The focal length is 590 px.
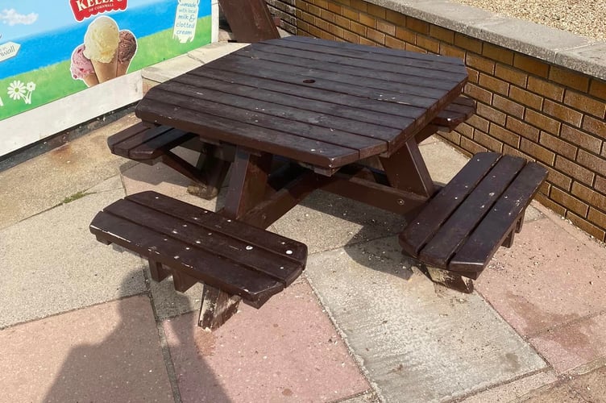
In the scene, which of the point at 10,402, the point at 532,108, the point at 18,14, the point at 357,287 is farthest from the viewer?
the point at 18,14

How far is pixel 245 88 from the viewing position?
2.94 metres

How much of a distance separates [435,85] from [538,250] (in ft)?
3.34

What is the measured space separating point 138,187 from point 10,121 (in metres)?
1.16

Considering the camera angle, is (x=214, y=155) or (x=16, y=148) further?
(x=16, y=148)

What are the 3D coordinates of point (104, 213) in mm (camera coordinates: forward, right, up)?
(2635, -883, -52)

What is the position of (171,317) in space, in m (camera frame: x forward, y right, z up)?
(2.71, -0.60, -0.53)

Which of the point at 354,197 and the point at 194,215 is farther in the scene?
the point at 354,197

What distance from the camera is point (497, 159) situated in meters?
3.02

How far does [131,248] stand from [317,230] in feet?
3.91

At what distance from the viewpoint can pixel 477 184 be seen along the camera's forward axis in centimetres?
281

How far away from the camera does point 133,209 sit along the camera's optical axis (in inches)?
104

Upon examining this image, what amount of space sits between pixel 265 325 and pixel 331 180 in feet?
3.02

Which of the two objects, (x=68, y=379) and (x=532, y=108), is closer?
(x=68, y=379)

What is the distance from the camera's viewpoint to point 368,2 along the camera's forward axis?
176 inches

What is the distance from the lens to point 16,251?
3312 mm

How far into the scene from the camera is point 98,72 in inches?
187

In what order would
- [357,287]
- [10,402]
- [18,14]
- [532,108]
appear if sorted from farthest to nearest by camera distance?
1. [18,14]
2. [532,108]
3. [357,287]
4. [10,402]

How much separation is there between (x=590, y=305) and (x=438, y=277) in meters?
0.68

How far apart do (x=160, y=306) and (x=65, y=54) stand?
8.43 feet

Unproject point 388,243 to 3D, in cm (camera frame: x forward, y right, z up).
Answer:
(318, 46, -22)

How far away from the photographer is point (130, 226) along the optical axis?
8.30ft

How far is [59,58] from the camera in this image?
174 inches
